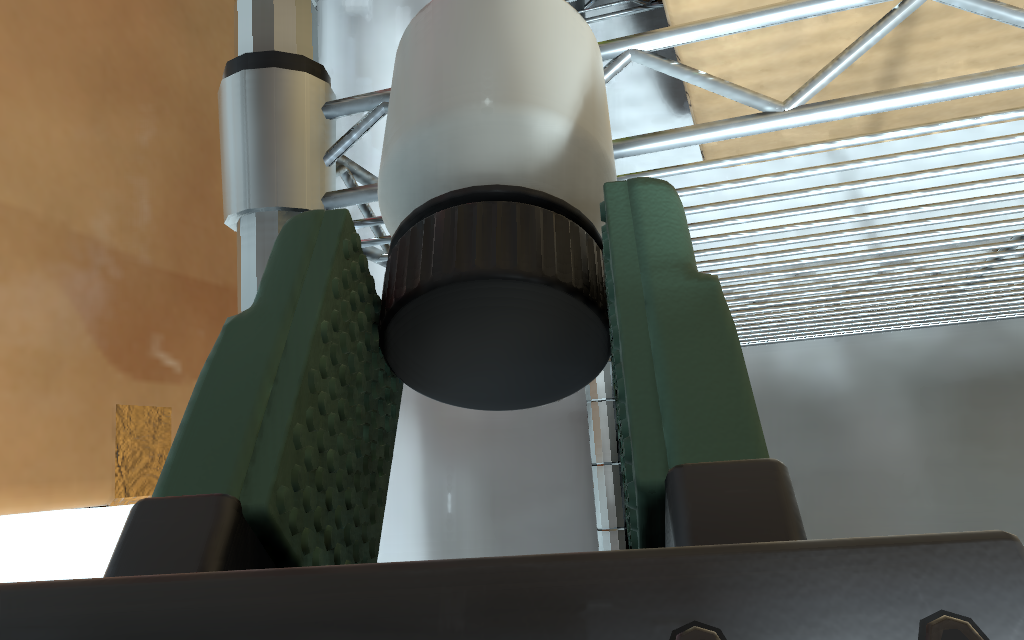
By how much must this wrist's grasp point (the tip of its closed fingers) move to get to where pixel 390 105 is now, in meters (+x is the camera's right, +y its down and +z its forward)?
(-0.020, -0.035, 0.022)

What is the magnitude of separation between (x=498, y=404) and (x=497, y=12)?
2.80 inches

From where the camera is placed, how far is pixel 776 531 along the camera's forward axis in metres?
0.07

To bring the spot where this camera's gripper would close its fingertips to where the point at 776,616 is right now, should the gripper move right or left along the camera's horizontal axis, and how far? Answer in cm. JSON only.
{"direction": "right", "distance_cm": 2.3}

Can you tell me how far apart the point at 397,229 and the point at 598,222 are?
0.04 meters

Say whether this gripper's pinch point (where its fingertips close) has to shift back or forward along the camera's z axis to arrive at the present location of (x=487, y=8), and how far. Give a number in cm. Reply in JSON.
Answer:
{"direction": "forward", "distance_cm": 1.9}

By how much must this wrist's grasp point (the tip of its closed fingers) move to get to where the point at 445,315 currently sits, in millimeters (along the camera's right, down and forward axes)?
(-7, 4, -9)

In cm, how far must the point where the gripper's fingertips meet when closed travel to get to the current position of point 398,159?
2.8

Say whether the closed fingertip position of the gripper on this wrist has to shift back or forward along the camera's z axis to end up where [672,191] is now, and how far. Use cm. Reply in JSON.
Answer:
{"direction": "back", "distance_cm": 1.9}

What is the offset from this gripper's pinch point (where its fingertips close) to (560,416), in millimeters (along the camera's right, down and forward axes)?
(47, 91, 600)

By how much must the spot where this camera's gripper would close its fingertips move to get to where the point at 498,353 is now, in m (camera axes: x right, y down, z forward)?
(0.001, 0.010, -0.002)

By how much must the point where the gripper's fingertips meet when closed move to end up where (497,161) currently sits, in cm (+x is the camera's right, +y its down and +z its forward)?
(0.1, -2.0, -0.1)

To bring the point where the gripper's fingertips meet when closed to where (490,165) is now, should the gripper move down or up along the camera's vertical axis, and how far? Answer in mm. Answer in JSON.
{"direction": "up", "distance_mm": 20}

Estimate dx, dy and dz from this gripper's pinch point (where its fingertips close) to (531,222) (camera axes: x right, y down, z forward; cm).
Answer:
(0.6, -1.0, -0.9)

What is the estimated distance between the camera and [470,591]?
6.6 cm

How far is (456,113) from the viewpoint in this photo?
133 mm

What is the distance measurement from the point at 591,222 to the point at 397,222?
0.112ft

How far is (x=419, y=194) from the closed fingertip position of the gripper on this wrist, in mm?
20

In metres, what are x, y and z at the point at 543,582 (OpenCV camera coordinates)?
(0.003, 0.021, 0.065)

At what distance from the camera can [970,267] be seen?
392mm
